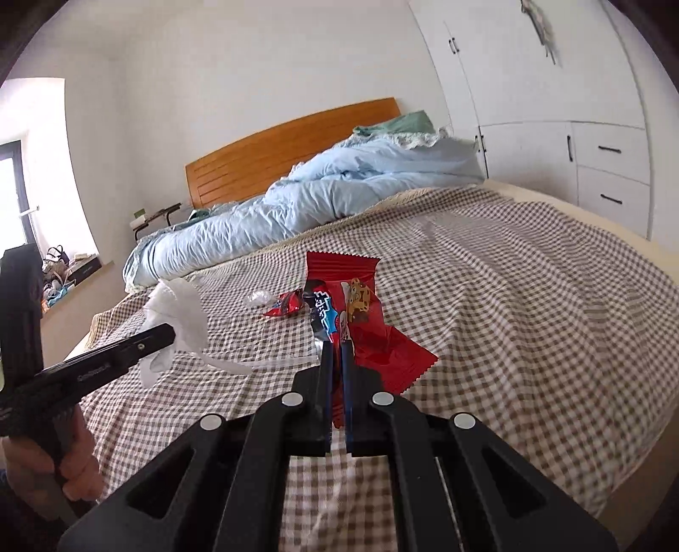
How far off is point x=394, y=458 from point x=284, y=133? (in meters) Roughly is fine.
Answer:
approximately 2.04 m
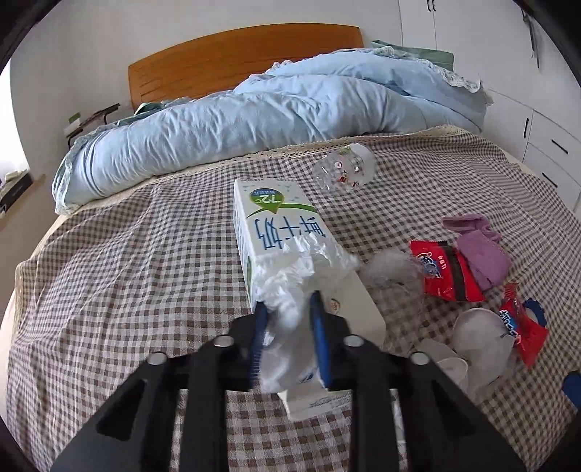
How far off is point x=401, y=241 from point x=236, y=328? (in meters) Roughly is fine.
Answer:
approximately 0.24 m
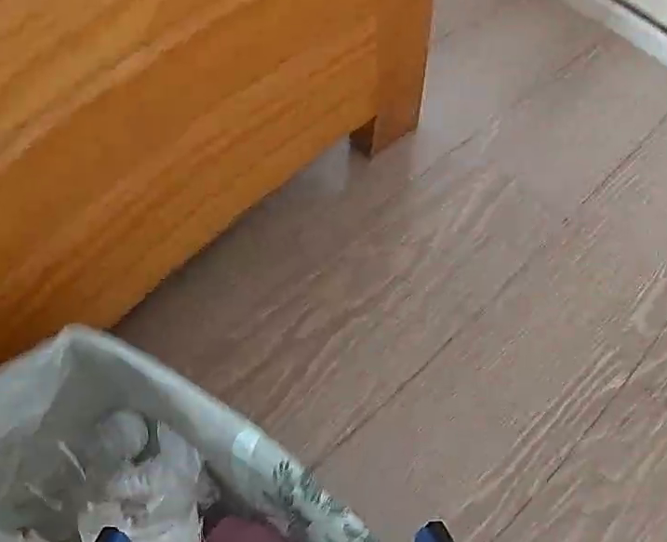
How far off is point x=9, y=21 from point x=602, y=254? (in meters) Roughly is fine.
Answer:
approximately 0.52 m
